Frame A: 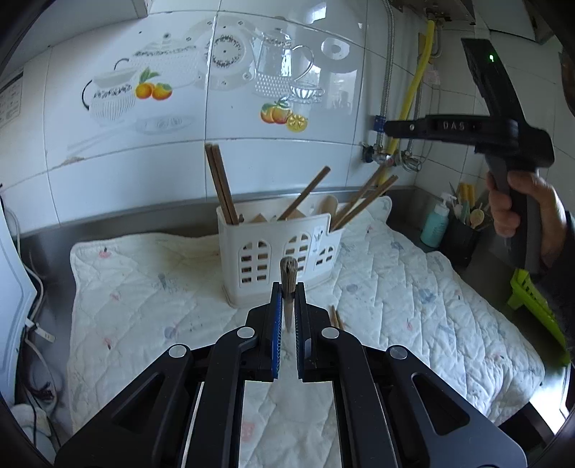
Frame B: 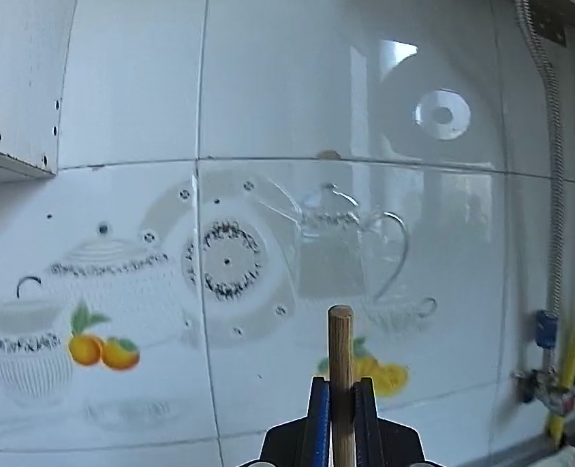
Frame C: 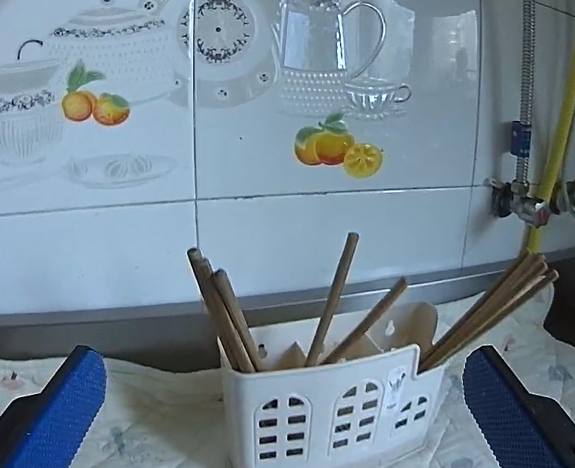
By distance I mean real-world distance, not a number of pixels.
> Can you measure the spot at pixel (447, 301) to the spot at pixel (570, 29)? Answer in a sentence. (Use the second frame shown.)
The distance of the spot at pixel (447, 301) from the spot at pixel (570, 29) is about 448mm.
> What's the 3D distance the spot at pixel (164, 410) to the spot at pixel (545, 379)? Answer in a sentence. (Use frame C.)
The 3D distance between the spot at pixel (164, 410) and the spot at pixel (545, 379) comes to 461mm.
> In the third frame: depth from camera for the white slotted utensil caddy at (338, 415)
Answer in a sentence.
The white slotted utensil caddy at (338, 415) lies at roughly 330mm from the camera.
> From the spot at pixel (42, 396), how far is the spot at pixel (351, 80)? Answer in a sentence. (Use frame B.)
The distance of the spot at pixel (42, 396) from the spot at pixel (351, 80) is about 407mm.
